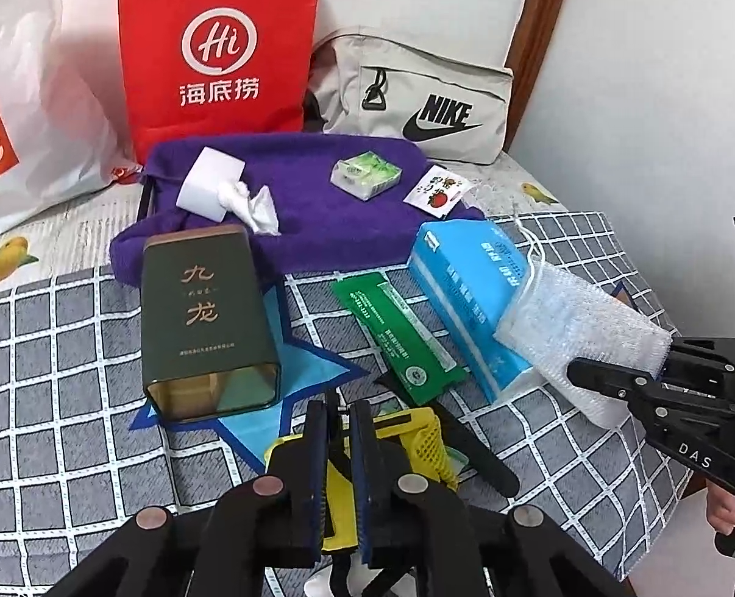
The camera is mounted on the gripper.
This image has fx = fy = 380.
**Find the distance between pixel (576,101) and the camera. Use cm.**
~59.7 cm

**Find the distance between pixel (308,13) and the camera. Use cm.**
~34.1 cm

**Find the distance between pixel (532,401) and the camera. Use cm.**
~28.5 cm

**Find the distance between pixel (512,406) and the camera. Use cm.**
~27.9 cm

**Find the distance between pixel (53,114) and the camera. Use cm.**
~23.1 cm

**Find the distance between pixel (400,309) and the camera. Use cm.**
~31.7 cm

